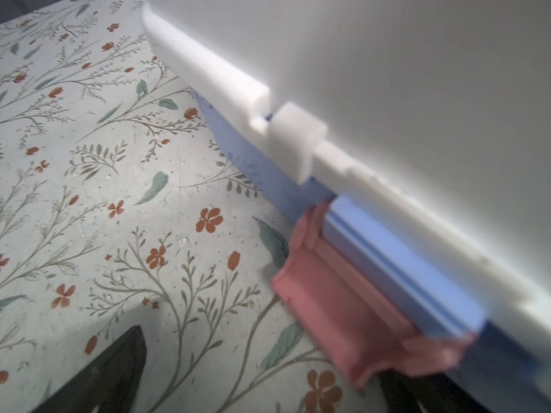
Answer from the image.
<question>The spot at pixel [180, 342] or the spot at pixel [204, 194], which one's closer?</question>
<answer>The spot at pixel [180, 342].</answer>
<question>What's the distance from my viewpoint to the spot at pixel [17, 243] in centimetres?</question>
<answer>14.5cm.</answer>
<question>Tell me the distance between the spot at pixel [79, 324] and the spot at pixel [17, 243]. Report lengths in centimetres.</question>
<answer>8.3cm.</answer>
<question>How far is the spot at pixel [286, 380] from the spot at pixel [364, 380] in centimetres?</question>
<answer>3.3cm.</answer>
<question>ok so the spot at pixel [364, 380] and the spot at pixel [37, 66], which one is further away from the camera in this shot</question>
<answer>The spot at pixel [37, 66].</answer>
<question>how far away is the spot at pixel [79, 324] from the camera in this shot
Report lengths in centimetres.</question>
<answer>11.8cm.</answer>
<question>Quick one: depth of the spot at pixel [286, 380] in centimetres?</question>
<answer>10.0cm.</answer>
<question>If you measured straight from the spot at pixel [37, 66] to the spot at pixel [180, 342] with a ruler, what would you get in centimetres?</question>
<answer>34.4cm.</answer>
